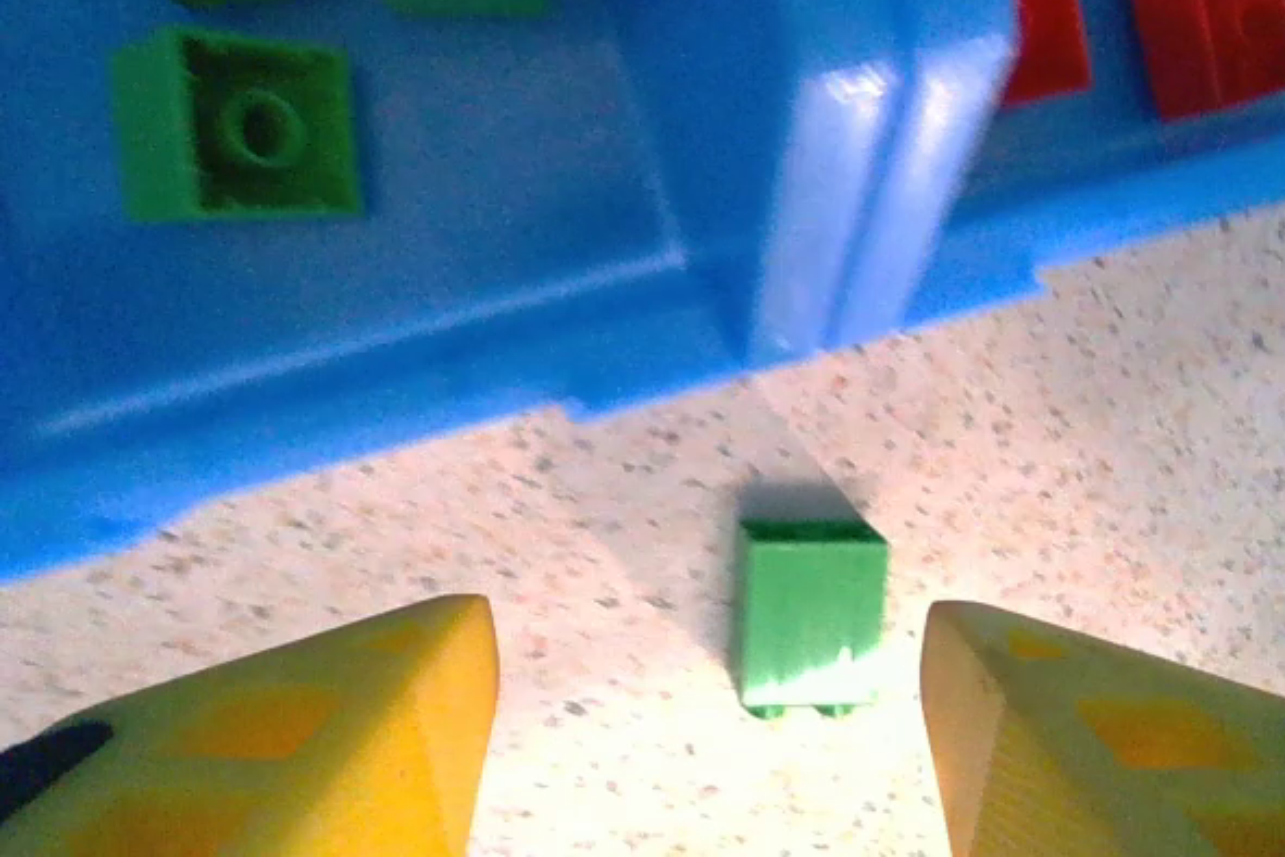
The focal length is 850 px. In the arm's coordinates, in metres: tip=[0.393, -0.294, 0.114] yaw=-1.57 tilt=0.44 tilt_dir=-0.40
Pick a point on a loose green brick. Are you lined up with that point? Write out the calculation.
Loose green brick: pixel (809, 614)
Spot straight below the gripper: (631, 456)
Error right in the image ≈ 0.037 m
Error up in the image ≈ -0.033 m
Image right, in the arm's axes = (cos(yaw), sin(yaw)) = (cos(-1.57), sin(-1.57)) = (0.001, -1.000)
Image up, in the arm's axes = (-sin(yaw), cos(yaw)) = (1.000, 0.001)
Move = error right · image right + error up · image up = 0.037 · (0.001, -1.000) + (-0.033) · (1.000, 0.001) = (-0.033, -0.037) m
New position = tip + move = (0.393, -0.294) + (-0.033, -0.037) = (0.360, -0.331) m
Distance to move = √((-0.033)² + (-0.037)²) = 0.050 m
Lined up (within 0.02 m)? 0.050 ≥ 0.02, so no
